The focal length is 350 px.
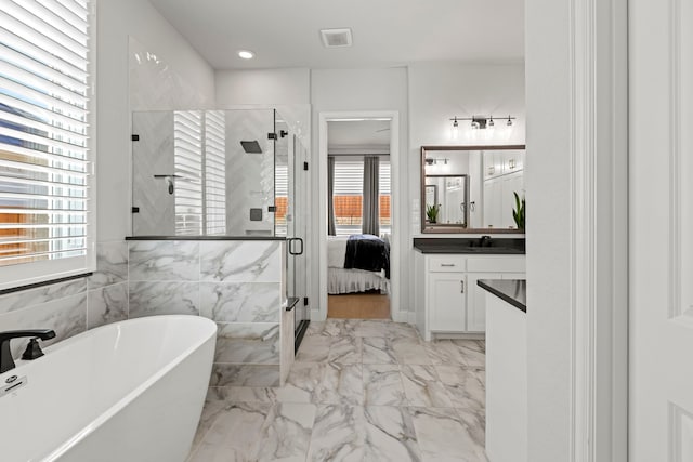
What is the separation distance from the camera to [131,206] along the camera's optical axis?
230 centimetres

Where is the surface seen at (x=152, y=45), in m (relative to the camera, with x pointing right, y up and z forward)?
(-1.42, 1.35, 2.57)

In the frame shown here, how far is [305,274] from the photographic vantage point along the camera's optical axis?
11.7 ft

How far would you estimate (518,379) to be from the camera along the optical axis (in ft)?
4.01

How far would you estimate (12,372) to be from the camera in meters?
1.25

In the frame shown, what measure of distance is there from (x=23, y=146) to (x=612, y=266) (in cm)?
217

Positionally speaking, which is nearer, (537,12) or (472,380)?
(537,12)

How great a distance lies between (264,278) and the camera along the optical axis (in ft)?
7.32

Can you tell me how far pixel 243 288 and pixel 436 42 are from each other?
8.93ft

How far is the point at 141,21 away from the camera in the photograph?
2449 mm

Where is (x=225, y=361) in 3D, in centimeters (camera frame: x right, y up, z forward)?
(-78, -85, 227)

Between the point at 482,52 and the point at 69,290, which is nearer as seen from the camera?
the point at 69,290

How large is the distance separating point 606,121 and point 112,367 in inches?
82.8

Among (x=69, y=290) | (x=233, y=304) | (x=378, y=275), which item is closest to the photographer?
(x=69, y=290)

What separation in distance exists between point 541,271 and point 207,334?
56.2 inches

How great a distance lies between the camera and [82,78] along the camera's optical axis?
1.85 metres

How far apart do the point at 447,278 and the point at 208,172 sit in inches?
87.3

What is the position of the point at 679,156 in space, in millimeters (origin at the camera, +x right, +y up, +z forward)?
(557, 125, 588)

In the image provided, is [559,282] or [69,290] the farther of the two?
[69,290]

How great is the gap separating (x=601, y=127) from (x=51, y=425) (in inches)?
79.2

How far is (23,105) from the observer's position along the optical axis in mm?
1528

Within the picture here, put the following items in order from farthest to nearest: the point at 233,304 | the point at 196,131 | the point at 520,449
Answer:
the point at 196,131 → the point at 233,304 → the point at 520,449

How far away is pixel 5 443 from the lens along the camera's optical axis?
120 centimetres
